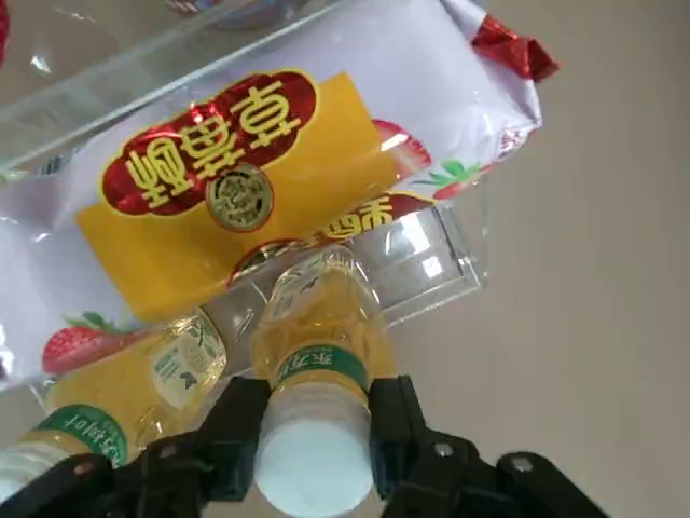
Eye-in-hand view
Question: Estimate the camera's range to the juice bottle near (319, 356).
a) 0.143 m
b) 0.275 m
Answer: a) 0.143 m

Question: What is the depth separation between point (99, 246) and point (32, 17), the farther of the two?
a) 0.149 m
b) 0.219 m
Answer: a) 0.149 m

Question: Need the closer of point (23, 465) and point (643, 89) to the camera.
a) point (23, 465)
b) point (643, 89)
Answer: a) point (23, 465)

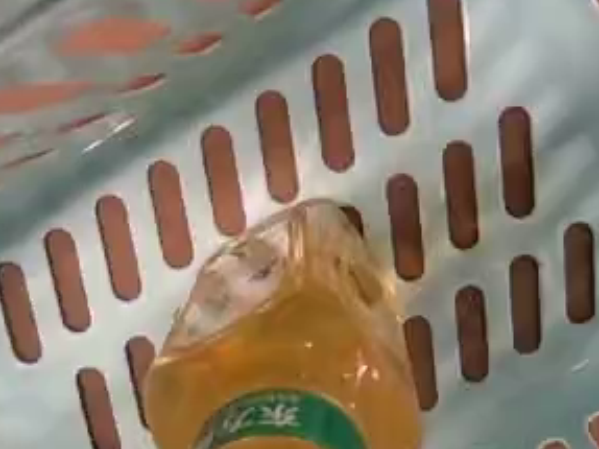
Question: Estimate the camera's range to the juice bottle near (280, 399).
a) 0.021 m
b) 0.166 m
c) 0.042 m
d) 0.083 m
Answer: b) 0.166 m

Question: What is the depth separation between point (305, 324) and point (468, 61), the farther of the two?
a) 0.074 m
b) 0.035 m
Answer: a) 0.074 m

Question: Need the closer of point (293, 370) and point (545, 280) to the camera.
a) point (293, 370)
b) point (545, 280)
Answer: a) point (293, 370)

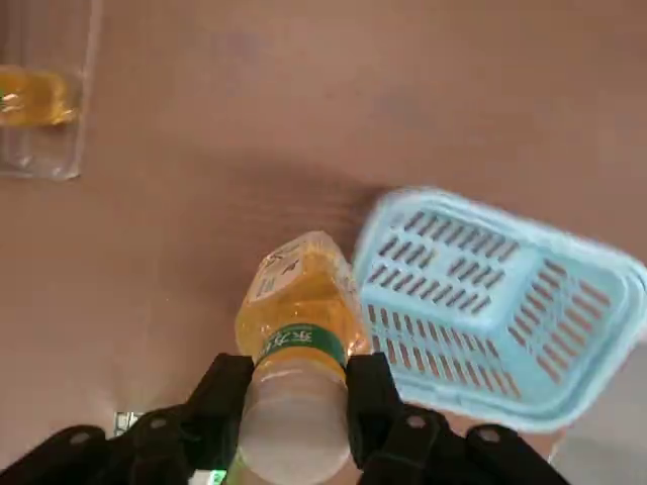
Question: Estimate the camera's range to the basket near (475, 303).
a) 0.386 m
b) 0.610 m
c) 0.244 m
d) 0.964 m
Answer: b) 0.610 m

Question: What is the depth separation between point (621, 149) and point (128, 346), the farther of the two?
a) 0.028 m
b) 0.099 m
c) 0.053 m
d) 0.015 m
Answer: b) 0.099 m

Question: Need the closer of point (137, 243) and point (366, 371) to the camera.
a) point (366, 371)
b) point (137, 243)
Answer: a) point (366, 371)

